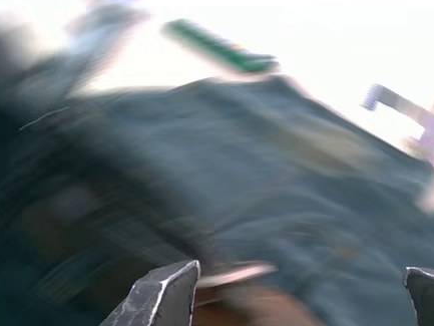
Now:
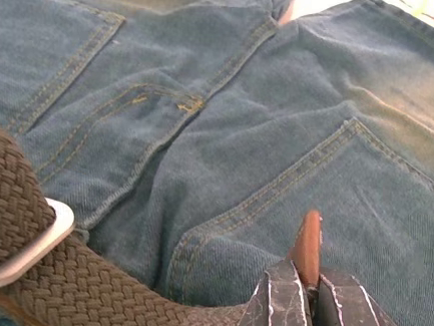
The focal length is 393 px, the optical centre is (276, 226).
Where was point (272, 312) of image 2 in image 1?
on the gripper
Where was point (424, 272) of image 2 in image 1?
out of view
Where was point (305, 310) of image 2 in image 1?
on the gripper
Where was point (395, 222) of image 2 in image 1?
out of view
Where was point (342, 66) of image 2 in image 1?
out of view
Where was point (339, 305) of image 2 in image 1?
on the gripper
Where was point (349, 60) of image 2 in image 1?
out of view
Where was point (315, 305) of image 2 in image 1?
on the gripper
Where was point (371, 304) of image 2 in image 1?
on the gripper
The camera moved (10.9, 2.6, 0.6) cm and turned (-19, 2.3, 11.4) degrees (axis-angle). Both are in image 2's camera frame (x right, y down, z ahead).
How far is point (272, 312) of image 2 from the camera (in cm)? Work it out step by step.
Match in image 1: it moves with the camera, so can't triangulate
Depth: about 7.1 cm
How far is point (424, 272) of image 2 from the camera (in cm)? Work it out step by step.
Match in image 1: out of view, so can't triangulate
Depth: about 21.3 cm
